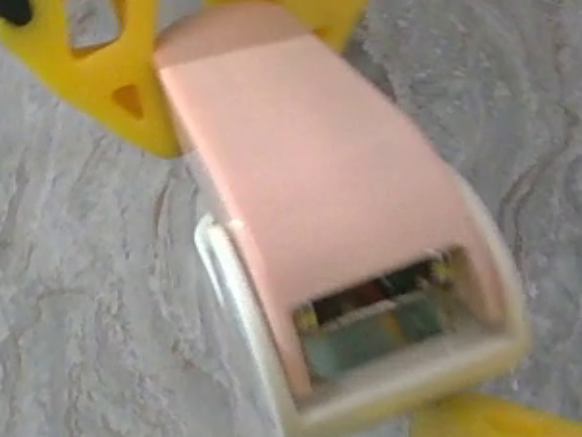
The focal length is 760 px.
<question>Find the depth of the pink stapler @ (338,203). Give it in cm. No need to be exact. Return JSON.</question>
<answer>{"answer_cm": 8}</answer>
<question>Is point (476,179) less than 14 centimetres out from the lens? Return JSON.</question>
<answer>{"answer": false}</answer>
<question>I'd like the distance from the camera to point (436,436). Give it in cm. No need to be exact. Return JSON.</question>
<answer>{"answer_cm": 9}</answer>
